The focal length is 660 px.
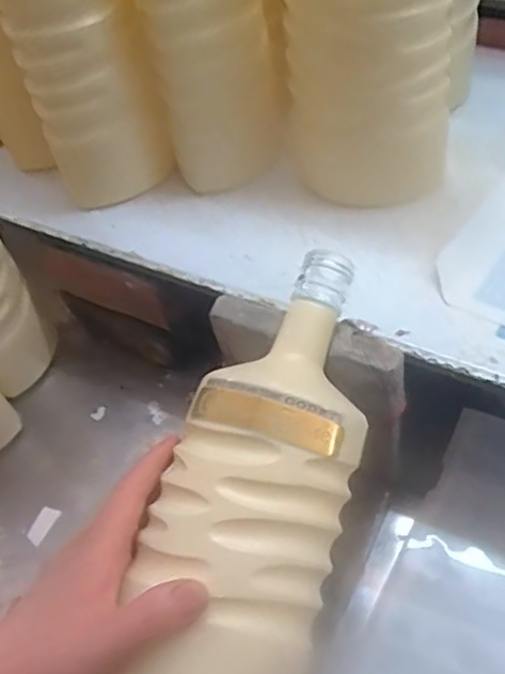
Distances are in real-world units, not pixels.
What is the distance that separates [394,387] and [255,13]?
0.894 ft

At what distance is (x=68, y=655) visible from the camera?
294 millimetres

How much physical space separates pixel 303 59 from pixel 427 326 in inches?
7.29

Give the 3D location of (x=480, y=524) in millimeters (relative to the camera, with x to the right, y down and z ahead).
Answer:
(163, 135, 444)

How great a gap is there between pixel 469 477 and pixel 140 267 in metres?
0.279

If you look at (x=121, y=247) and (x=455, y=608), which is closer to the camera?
(x=455, y=608)

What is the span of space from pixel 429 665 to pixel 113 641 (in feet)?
0.662

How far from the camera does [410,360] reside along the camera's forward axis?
39.1 centimetres

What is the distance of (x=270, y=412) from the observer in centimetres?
33.6

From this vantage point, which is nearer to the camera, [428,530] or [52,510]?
[428,530]

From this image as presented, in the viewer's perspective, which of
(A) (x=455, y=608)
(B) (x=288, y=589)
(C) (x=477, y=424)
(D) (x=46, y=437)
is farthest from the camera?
(D) (x=46, y=437)

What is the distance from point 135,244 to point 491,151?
27.8cm

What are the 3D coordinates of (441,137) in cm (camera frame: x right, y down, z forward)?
(13.0, -13.3, 44.6)

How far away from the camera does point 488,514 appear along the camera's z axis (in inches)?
17.55

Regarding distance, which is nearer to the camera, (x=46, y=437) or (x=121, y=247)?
(x=121, y=247)

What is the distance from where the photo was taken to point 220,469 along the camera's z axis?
0.328 metres

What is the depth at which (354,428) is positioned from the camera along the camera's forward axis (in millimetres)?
341

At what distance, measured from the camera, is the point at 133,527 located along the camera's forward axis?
13.69 inches

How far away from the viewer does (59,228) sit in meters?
0.505

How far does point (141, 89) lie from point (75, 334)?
23.4 centimetres

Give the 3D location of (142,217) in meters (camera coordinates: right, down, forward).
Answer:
(-0.078, -0.085, 0.511)

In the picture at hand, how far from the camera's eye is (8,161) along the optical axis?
1.872 feet

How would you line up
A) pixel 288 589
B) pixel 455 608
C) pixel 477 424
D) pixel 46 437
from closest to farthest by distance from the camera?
pixel 288 589 → pixel 455 608 → pixel 477 424 → pixel 46 437
